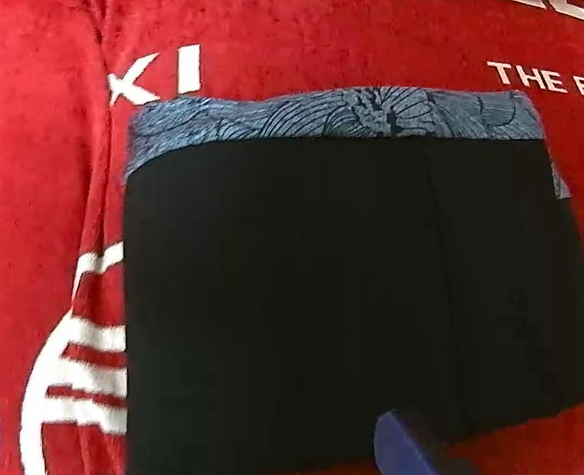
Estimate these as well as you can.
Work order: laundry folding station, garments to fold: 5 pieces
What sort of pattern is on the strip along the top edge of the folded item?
It has dark, flowing lines that look like leaves or petals on a blue-grey background.
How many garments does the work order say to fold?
The work order says to fold 5 pieces.
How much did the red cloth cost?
I can't tell its price from here.
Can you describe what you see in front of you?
A dark piece of fabric, which looks like a folded garment, is lying on a red cloth with white lettering and markings. A strip of blue-grey patterned material shows along its top edge. A blue tip pokes into view at the bottom of the picture.
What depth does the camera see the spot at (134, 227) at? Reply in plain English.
The distance between the lens and the spot at (134, 227) is 21.9 centimeters.
